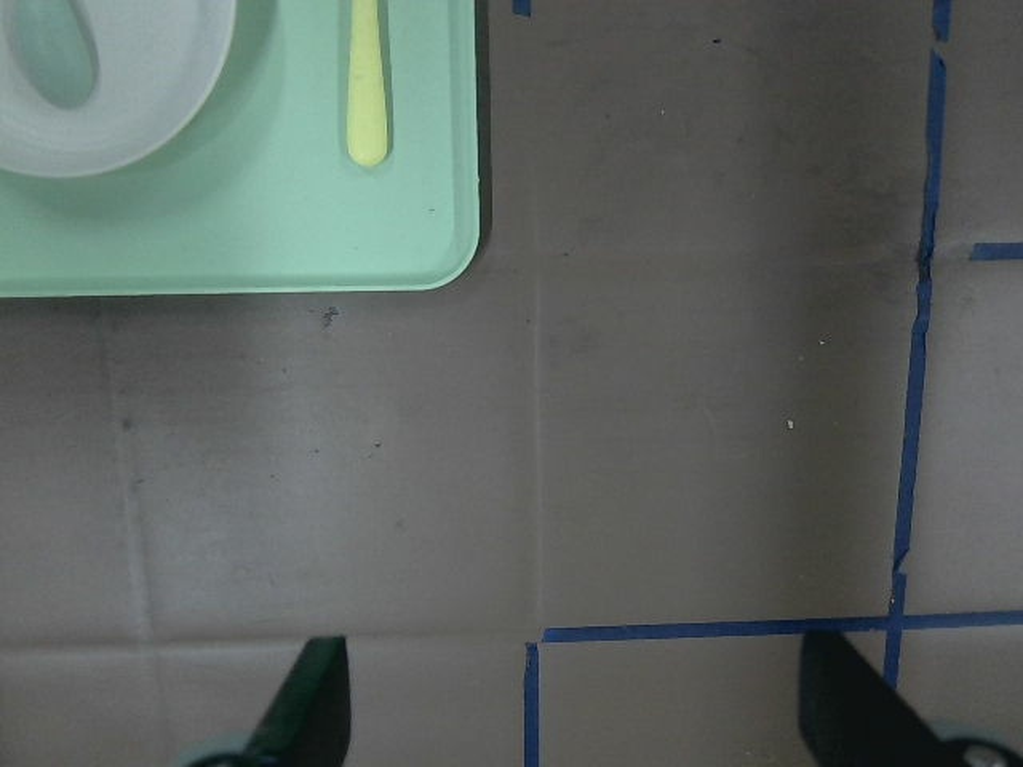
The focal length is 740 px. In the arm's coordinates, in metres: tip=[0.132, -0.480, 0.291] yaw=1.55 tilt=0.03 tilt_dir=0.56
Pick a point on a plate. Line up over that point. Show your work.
Plate: at (162, 51)
Going straight down, the gripper lands at: (527, 420)
Gap right in the picture: about -0.199 m
Gap up in the picture: about 0.213 m
Picture right, in the arm's axes = (cos(yaw), sin(yaw)) = (cos(1.55), sin(1.55)) = (0.021, 1.000)
Picture up, in the arm's axes = (-sin(yaw), cos(yaw)) = (-1.000, 0.021)
Move = gap right * picture right + gap up * picture up = -0.199 * (0.021, 1.000) + 0.213 * (-1.000, 0.021) = (-0.217, -0.195) m
New position = tip + move = (0.132, -0.480) + (-0.217, -0.195) = (-0.085, -0.675) m
Length of the move = sqrt((-0.217)^2 + (-0.195)^2) = 0.292 m
Lined up before the move (within 0.02 m)? 0.292 >= 0.02, so no
